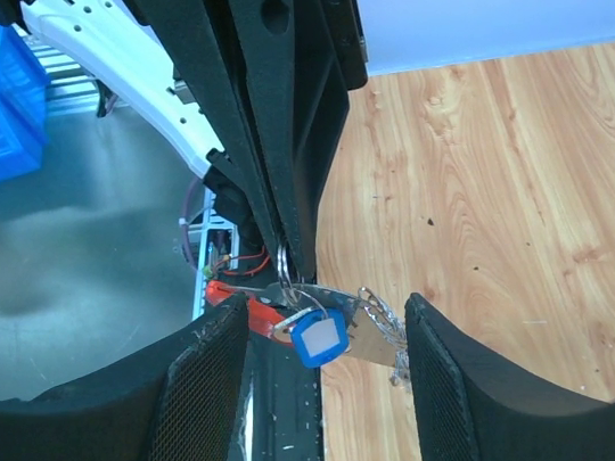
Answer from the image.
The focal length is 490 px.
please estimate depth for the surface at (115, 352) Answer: Approx. 524 millimeters.
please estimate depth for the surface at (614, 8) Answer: Approx. 664 millimeters.
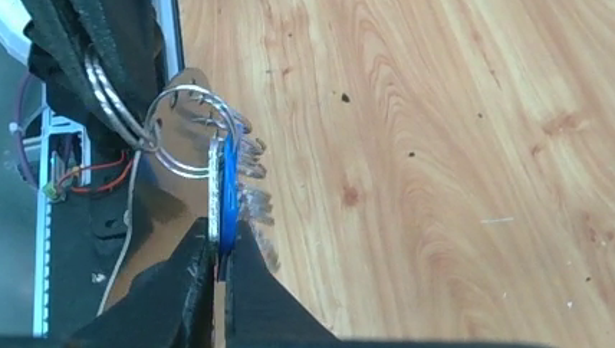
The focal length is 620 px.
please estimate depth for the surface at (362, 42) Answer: Approx. 539 millimeters.
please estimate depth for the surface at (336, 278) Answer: Approx. 443 millimeters.
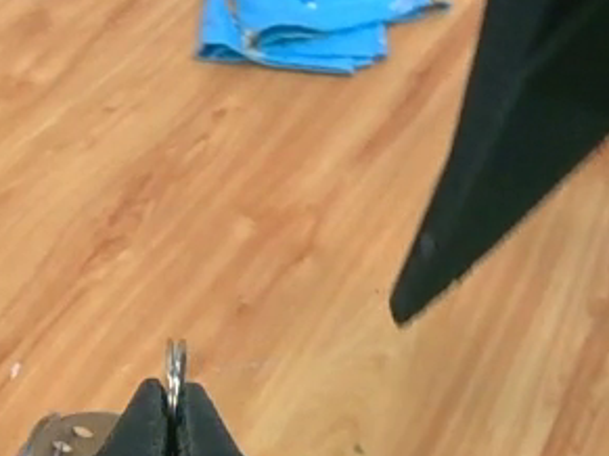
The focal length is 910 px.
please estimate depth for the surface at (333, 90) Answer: Approx. 703 millimeters.
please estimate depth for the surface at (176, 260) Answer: Approx. 583 millimeters.
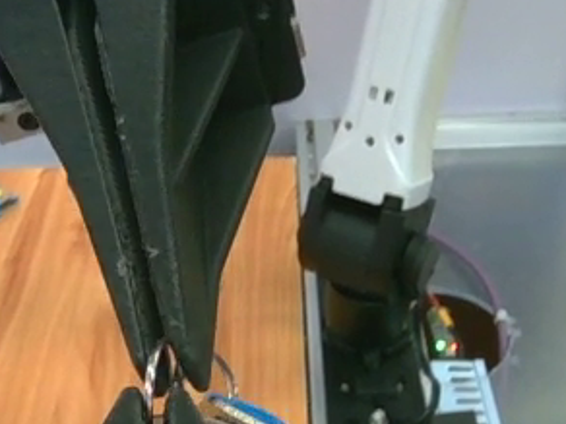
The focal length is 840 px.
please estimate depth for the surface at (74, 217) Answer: Approx. 789 millimeters.
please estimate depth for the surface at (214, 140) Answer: Approx. 190 millimeters.
